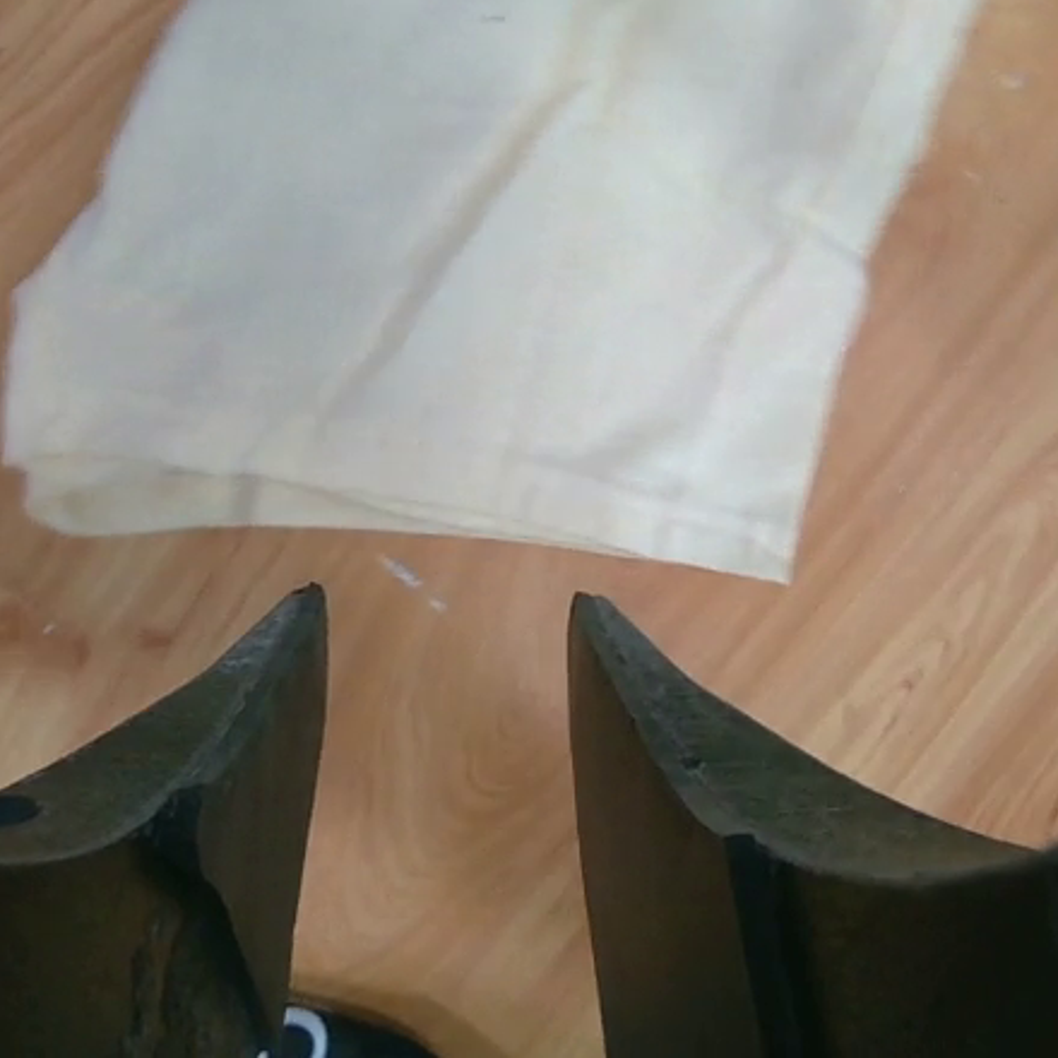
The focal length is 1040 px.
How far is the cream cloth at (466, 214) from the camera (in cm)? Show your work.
Actual span ≈ 19.1 cm
Endpoints: (101, 190), (873, 241)
Span in pixels = √((873 - 101)² + (241 - 190)²) = 774 px
Depth = focal length × actual span / span in pixels = 1040 × 19.1 / 774 = 25.7 cm
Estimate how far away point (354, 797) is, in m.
0.274
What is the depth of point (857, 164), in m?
0.260
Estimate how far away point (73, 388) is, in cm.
25.1
